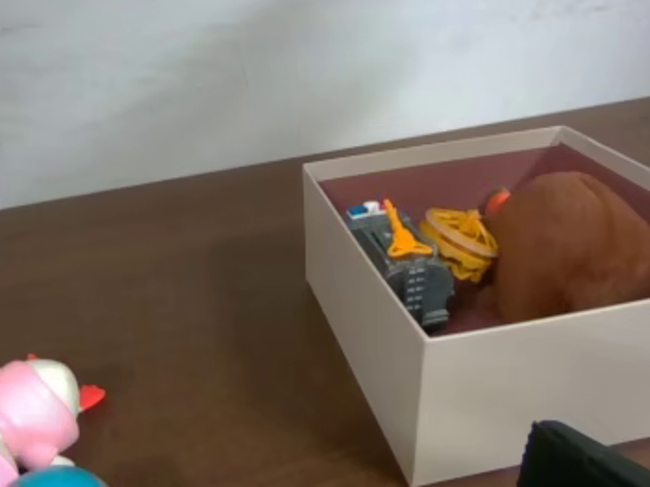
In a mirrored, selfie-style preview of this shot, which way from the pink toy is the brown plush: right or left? left
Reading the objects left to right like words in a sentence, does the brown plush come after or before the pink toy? after
